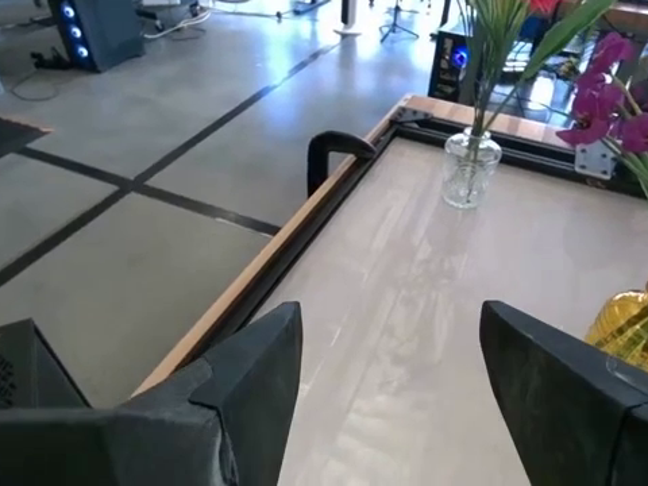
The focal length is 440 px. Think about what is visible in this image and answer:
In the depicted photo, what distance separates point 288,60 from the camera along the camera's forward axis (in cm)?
351.4

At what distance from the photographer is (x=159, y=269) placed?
169.9 centimetres

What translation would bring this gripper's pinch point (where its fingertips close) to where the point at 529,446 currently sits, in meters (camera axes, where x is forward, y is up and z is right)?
(-0.028, -0.019, 0.022)

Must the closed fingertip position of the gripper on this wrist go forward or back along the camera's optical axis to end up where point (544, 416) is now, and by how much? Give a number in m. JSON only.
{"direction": "back", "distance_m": 0.034}

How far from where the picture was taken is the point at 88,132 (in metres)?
2.53

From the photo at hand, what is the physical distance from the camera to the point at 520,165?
66.5 cm

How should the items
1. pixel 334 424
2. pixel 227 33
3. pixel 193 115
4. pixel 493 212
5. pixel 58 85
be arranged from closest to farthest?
pixel 334 424
pixel 493 212
pixel 193 115
pixel 58 85
pixel 227 33

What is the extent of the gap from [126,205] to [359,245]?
5.759ft

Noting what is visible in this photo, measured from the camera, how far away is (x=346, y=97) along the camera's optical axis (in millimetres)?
2994

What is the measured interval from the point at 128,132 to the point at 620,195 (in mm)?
2522

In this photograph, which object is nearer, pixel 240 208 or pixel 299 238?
pixel 299 238

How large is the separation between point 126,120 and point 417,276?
2610 millimetres

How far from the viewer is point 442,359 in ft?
1.33

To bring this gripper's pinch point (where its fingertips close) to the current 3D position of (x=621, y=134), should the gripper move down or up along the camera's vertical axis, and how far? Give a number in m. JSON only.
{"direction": "up", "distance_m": 0.083}

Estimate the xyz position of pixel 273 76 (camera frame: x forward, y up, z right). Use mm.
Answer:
(3256, 1228, -367)

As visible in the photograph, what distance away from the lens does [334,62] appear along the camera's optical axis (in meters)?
3.50

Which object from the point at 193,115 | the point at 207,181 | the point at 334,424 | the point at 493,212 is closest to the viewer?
the point at 334,424

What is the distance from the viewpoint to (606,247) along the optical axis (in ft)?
1.73

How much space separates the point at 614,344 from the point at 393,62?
359.2 cm

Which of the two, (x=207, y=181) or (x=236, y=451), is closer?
(x=236, y=451)

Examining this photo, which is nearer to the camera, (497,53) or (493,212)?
(497,53)

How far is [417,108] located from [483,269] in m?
0.42

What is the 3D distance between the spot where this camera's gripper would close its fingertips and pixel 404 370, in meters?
0.31

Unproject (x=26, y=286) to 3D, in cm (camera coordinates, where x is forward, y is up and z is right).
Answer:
(162.7, -15.8, -106.7)

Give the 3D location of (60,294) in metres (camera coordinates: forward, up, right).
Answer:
(1.599, -0.185, -0.933)

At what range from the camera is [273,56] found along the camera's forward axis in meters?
3.58

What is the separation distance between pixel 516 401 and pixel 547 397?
1.3 centimetres
